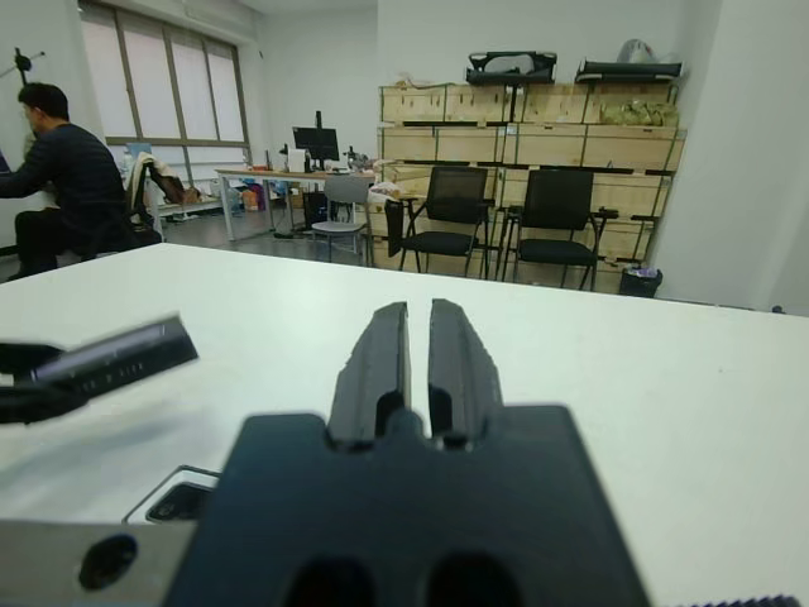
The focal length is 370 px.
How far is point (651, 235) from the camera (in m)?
2.732
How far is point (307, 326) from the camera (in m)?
0.516
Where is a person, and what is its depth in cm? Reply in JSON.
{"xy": [57, 171], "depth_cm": 173.0}
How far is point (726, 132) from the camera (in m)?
2.203
